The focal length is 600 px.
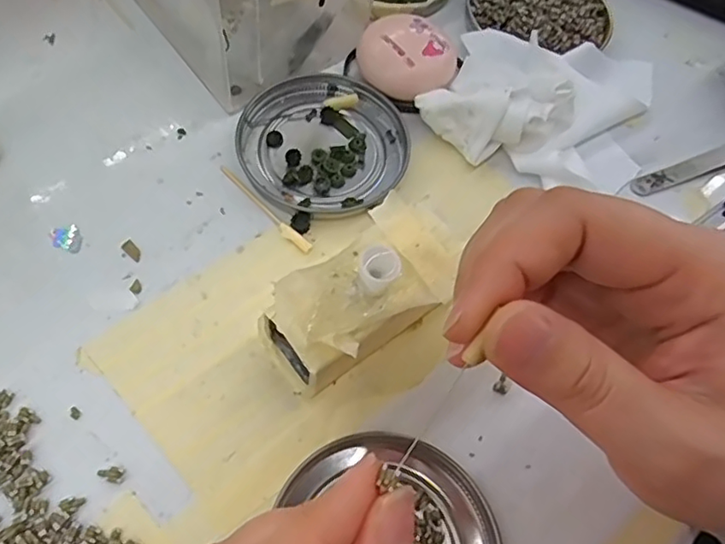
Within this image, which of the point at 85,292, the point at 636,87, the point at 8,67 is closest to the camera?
the point at 85,292

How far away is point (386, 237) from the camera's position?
23.2 cm

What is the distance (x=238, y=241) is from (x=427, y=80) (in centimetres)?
12.0

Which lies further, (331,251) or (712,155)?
(712,155)

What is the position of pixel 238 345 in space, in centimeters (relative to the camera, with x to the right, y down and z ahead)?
(-5.0, 3.0, 23.9)

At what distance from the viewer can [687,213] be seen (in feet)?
0.978

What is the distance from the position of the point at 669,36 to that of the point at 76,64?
1.070 ft

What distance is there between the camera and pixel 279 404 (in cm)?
23.0

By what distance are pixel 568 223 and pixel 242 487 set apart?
0.145 m

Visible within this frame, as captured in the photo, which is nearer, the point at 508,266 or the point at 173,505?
the point at 508,266

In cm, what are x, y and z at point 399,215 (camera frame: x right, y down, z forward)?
(1.4, -2.3, 23.8)

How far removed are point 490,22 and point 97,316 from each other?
0.250 m

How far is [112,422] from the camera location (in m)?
0.219

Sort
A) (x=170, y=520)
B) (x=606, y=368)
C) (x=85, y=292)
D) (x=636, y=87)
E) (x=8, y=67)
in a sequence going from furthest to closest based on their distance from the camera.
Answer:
(x=636, y=87), (x=8, y=67), (x=85, y=292), (x=170, y=520), (x=606, y=368)

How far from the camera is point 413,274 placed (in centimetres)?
22.5

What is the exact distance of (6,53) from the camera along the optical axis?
0.288 metres

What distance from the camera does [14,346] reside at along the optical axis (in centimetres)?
22.6

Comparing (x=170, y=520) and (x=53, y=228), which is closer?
(x=170, y=520)

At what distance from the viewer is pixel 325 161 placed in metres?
0.280

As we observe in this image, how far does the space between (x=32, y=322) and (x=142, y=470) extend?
76 mm

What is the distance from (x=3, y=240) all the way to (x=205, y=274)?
0.088 meters

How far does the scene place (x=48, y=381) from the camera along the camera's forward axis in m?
0.222

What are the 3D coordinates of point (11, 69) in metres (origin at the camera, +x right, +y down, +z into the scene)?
(-0.173, -0.100, 0.284)
